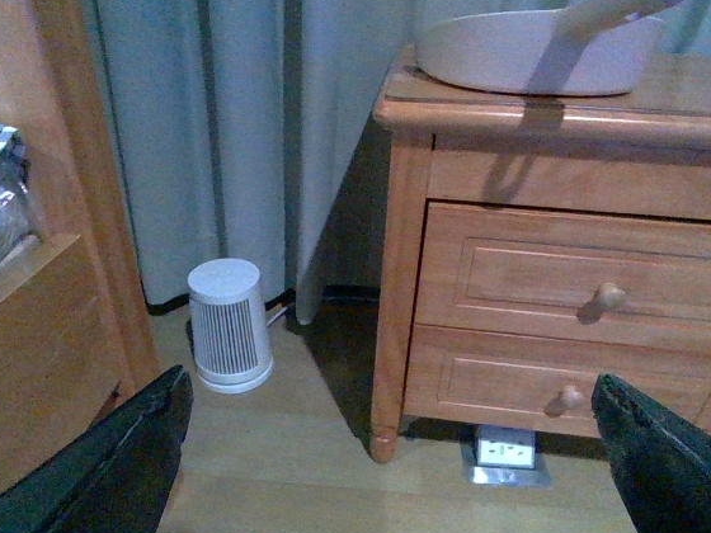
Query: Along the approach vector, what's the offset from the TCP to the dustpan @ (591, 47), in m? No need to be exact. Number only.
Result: 0.36
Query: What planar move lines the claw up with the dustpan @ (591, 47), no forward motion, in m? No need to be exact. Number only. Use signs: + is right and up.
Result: (+0.19, +0.03)
